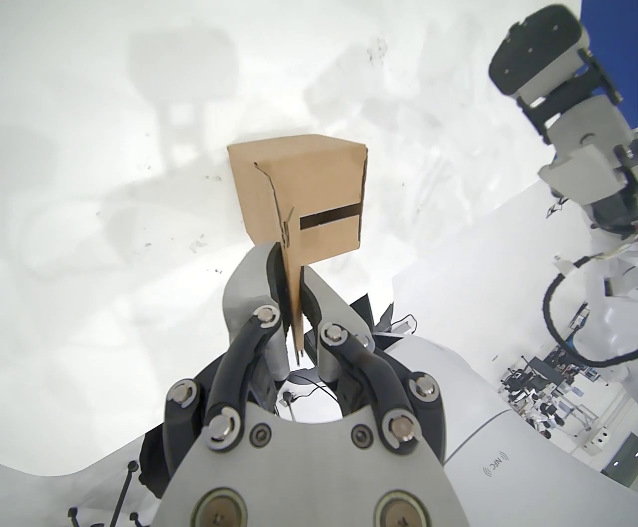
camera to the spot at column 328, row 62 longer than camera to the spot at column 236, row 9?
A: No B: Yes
B

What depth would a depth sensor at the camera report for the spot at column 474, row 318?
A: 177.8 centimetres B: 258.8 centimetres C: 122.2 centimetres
B

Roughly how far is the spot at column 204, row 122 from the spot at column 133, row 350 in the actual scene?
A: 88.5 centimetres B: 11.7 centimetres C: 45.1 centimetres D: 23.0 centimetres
D

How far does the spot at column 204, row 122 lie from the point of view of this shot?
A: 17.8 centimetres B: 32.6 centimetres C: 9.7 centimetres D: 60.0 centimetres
A

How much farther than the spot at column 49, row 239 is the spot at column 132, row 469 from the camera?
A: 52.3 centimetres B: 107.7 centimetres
B

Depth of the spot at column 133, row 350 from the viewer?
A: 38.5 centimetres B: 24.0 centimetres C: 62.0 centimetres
B

